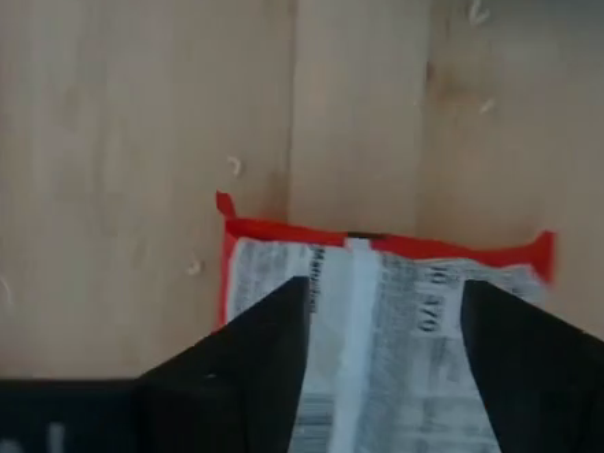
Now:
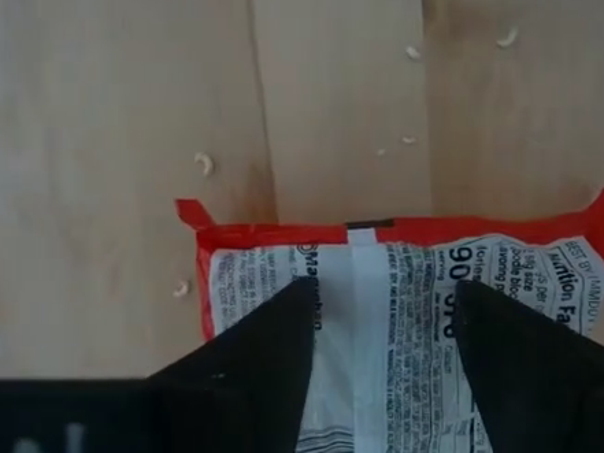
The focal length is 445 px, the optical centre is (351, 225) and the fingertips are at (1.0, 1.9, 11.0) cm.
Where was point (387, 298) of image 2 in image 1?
[378, 292]
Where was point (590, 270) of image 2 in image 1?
[533, 290]
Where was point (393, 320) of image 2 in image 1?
[381, 310]
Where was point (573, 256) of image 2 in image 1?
[520, 279]
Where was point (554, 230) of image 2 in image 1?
[505, 258]
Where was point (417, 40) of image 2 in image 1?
[419, 98]
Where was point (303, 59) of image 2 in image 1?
[328, 97]
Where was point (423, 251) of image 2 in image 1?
[409, 261]
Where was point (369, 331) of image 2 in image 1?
[359, 317]
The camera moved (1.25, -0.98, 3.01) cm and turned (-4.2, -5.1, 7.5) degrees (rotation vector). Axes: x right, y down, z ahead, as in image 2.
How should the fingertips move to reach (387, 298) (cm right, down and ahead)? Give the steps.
In image 1: (378, 292)
Lens distortion: small
With the camera's turn undone = (378, 292) rotated by (4.2, 5.1, -7.5) degrees = (424, 253)
Disparity in y = 253 - 298 = -45 px
Pixels from centre = 253 - 225 = 28 px
Depth = (focal length * move down - pixels from centre * move ahead) / disparity = (445 * (-0.98) - 28 * 3.01) / (-45) = (-436.1 - 84.28) / (-45) = -520.38 / (-45) = 11.6 cm
Right of the camera = (x - centre x) * depth / focal length = (387 - 351) * 11.6 / 445 = 0.9 cm
Down from the camera = (y - centre y) * depth / focal length = (298 - 225) * 11.6 / 445 = 1.9 cm
From the fingertips = (right, down, depth) - fingertips = (0.9, 1.9, 11.6) - (1.0, 1.9, 11.0) = (-0.1, 0.0, 0.6) cm
Would closing now pinch that exact spot? maybe
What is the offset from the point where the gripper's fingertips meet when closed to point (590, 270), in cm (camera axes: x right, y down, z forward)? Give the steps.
In image 1: (533, 290)
Lens distortion: small
With the camera's turn undone = (533, 290) rotated by (4.2, 5.1, -7.5) degrees = (585, 231)
Disparity in y = 231 - 270 = -39 px
Pixels from centre = 231 - 225 = 6 px
Depth = (focal length * move down - pixels from centre * move ahead) / disparity = (445 * (-0.98) - 6 * 3.01) / (-39) = (-436.1 - 18.06) / (-39) = -454.16 / (-39) = 11.6 cm
Right of the camera = (x - centre x) * depth / focal length = (590 - 351) * 11.6 / 445 = 6.2 cm
Down from the camera = (y - centre y) * depth / focal length = (270 - 225) * 11.6 / 445 = 1.2 cm
From the fingertips = (right, down, depth) - fingertips = (6.2, 1.2, 11.6) - (1.0, 1.9, 11.0) = (5.2, -0.7, 0.6) cm
Would closing now pinch that exact spot? no
